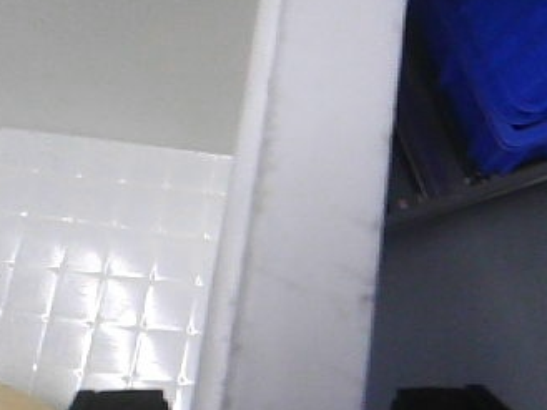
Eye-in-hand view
- closer one (the surface at x=270, y=45, the surface at x=7, y=283): the surface at x=270, y=45
- camera depth of the surface at x=138, y=238: 32.7 centimetres
- far object the surface at x=98, y=377 vs the surface at x=313, y=329: the surface at x=98, y=377
- depth at the surface at x=524, y=60: 87.9 centimetres
